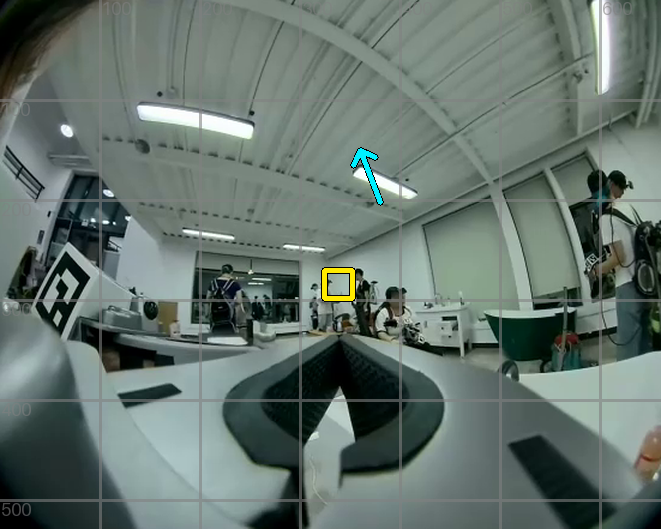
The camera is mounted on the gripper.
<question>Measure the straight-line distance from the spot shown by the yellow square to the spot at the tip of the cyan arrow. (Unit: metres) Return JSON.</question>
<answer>{"estimate_m": 4.46}</answer>
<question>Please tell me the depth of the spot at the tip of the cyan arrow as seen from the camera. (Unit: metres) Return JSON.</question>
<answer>{"estimate_m": 2.07}</answer>
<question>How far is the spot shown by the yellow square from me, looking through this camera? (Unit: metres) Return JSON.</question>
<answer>{"estimate_m": 5.97}</answer>
